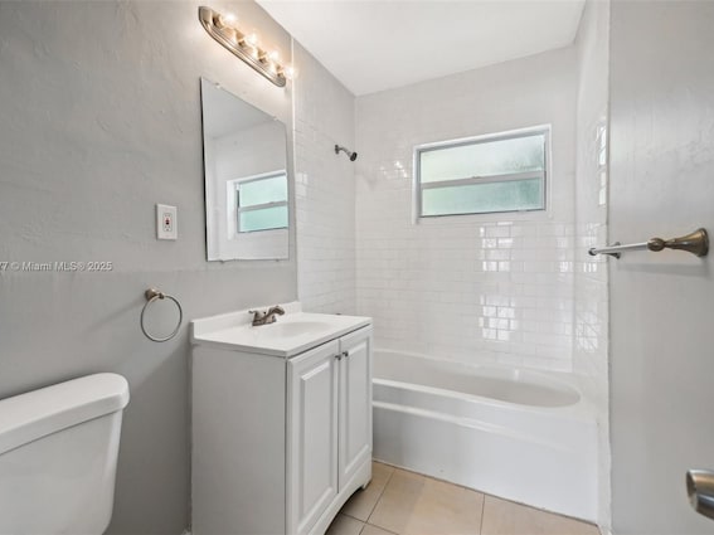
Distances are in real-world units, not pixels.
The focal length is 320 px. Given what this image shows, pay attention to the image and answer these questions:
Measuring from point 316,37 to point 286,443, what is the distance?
224 cm

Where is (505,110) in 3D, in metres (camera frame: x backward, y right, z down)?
(-2.30, 1.06, -1.12)

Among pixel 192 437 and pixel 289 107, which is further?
pixel 289 107

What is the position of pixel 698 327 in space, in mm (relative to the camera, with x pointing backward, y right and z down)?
(-587, 616, 109)

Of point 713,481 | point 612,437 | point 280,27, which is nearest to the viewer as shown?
point 713,481

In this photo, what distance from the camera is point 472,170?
250cm

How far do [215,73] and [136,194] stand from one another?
2.37 feet

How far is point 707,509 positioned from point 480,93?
2594 mm

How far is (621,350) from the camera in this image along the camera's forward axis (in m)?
1.06

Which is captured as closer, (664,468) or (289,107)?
(664,468)

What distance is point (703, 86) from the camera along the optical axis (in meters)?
0.56

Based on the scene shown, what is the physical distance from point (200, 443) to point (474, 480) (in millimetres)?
1383

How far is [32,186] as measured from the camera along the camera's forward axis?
2.97ft

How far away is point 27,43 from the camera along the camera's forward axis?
35.3 inches

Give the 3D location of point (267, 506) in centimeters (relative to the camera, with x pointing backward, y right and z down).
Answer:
(-117, -33, 88)

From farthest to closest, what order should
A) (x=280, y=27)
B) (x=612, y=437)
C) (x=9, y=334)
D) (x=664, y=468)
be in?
(x=280, y=27), (x=612, y=437), (x=9, y=334), (x=664, y=468)

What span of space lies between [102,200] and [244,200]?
65 cm

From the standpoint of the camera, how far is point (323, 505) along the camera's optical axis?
1.32 metres

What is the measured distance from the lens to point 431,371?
2.49 meters

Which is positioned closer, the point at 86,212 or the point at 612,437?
the point at 86,212

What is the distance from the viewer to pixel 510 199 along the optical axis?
2.38m

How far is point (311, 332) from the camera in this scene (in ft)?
5.10

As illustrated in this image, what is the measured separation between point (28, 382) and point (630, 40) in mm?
1946
